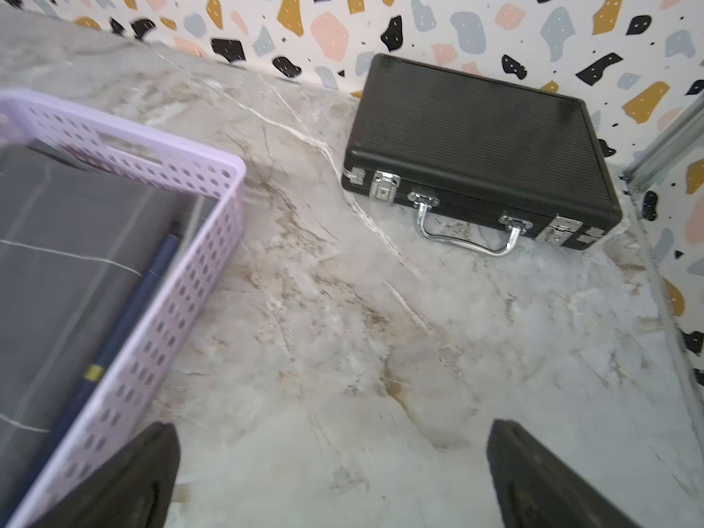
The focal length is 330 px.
Prompt: Sideways distance, fingertips to the case (centimeters)?
Response: 16.2 centimeters to the right

Prompt: From the camera, how far is the case (centimeters)?
Response: approximately 38.3 centimeters

Prompt: Does the hand have to go higher or lower in its camera image to point at the case?
Response: up

